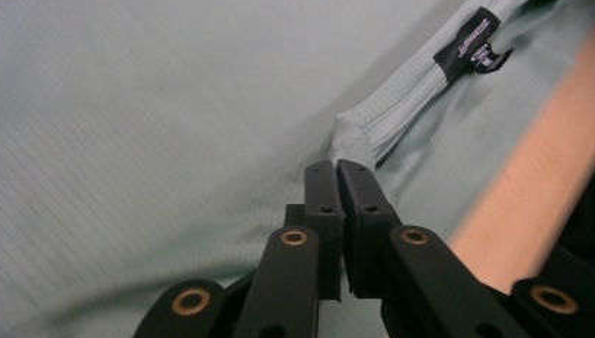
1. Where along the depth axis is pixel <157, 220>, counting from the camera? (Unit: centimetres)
12.2 centimetres
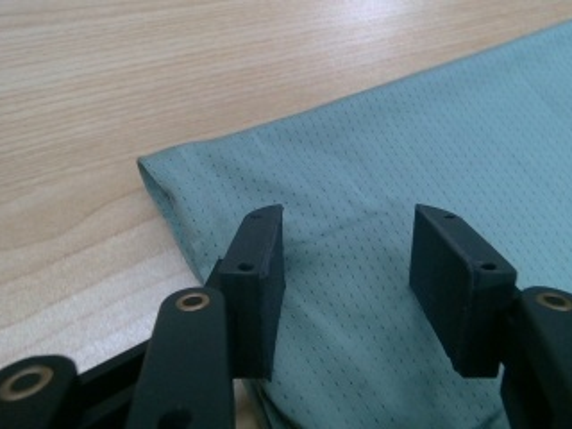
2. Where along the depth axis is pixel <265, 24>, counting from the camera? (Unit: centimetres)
15.3 centimetres
